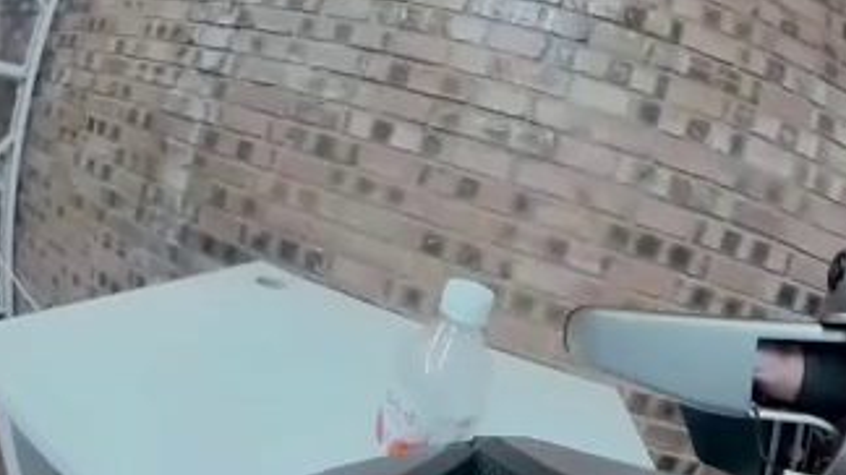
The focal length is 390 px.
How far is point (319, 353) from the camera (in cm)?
54.0
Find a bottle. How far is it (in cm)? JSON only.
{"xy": [439, 377], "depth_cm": 22.5}
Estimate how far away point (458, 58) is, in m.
0.731
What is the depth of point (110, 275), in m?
0.924
